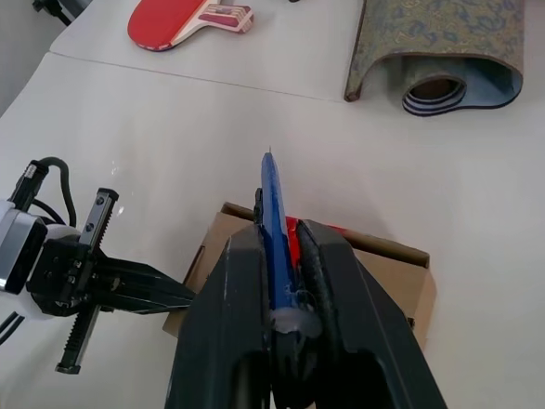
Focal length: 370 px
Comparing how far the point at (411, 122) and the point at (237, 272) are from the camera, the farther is the point at (411, 122).
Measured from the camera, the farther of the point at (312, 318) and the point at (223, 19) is the point at (223, 19).
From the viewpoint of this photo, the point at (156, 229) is 35.0cm away.
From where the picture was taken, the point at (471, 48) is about 25.1cm away.
